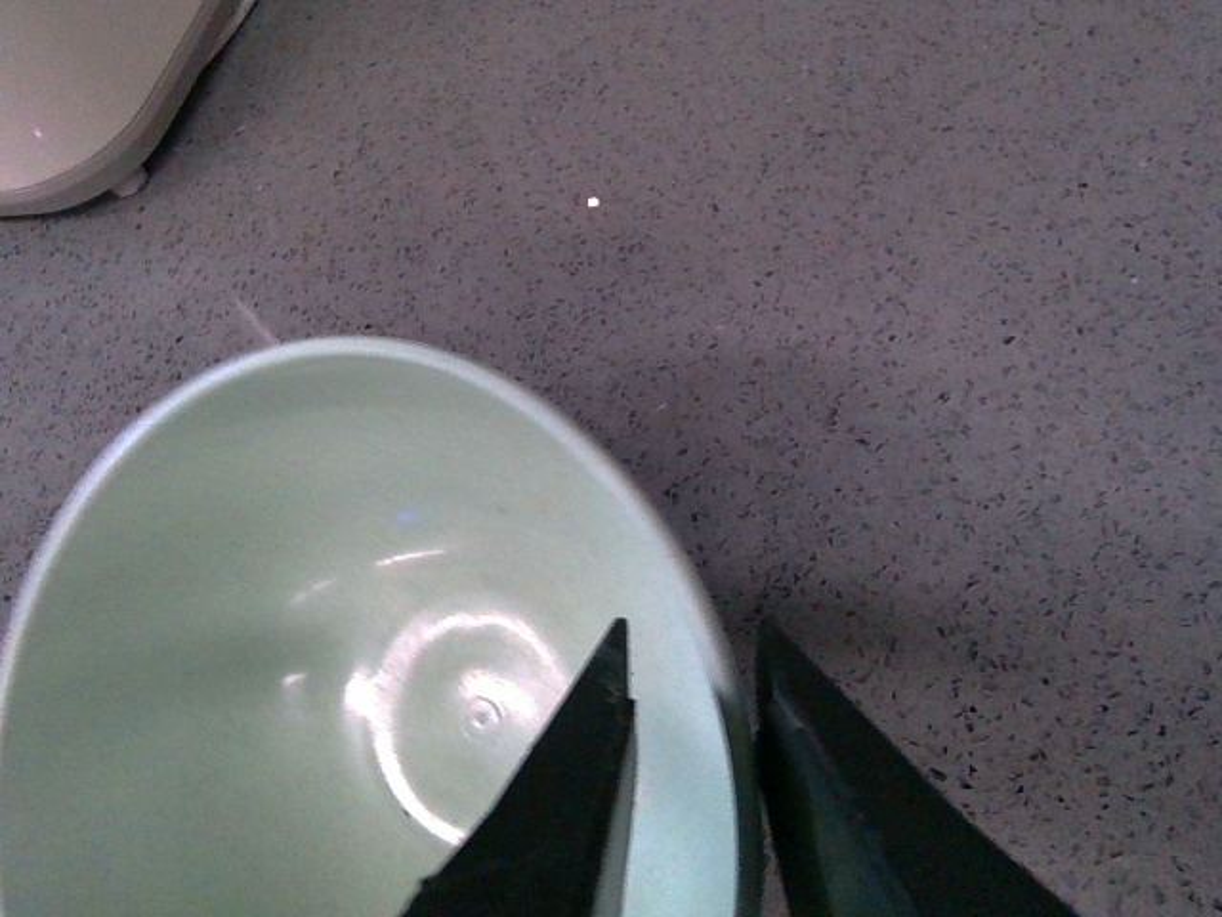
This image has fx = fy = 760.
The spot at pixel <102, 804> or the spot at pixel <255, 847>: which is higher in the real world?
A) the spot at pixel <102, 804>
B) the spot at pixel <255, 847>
A
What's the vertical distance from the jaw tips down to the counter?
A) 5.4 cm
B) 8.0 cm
B
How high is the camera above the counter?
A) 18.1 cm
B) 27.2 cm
A
